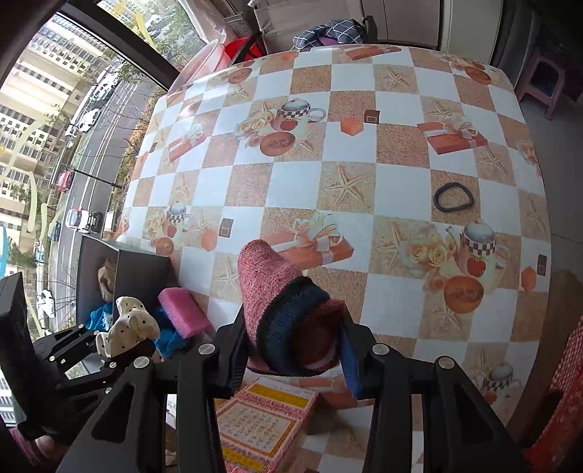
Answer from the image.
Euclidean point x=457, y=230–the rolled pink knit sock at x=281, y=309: 23.1 centimetres
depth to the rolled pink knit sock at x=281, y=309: 8.6 centimetres
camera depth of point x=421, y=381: 6.0 centimetres
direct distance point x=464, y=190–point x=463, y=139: 7.8 centimetres
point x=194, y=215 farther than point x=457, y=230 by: 13.1 centimetres
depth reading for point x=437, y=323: 20.3 centimetres
